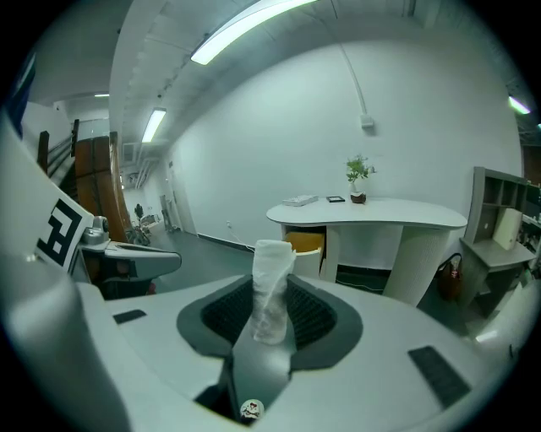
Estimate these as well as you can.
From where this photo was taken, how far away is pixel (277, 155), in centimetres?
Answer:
about 115.7 cm
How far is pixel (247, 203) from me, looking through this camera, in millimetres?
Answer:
about 1530 mm
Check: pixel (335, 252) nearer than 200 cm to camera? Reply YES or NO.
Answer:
YES
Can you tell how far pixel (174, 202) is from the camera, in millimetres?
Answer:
about 2786 mm
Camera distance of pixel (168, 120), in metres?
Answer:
about 1.777 m
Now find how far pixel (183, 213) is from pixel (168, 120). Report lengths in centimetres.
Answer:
about 207.5 cm
